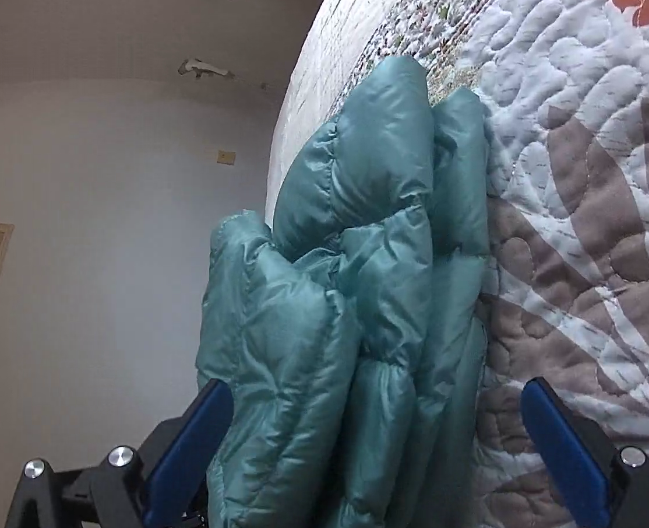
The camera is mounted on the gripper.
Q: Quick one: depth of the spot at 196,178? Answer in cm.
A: 164.9 centimetres
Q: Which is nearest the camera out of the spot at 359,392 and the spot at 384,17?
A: The spot at 359,392
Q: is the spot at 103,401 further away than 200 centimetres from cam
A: No
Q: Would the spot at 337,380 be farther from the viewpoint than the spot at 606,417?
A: Yes
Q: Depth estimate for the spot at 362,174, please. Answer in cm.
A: 15.4 centimetres
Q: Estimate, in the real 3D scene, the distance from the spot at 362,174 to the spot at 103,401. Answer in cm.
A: 140.1 centimetres
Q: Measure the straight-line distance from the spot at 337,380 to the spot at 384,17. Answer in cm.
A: 34.6 centimetres
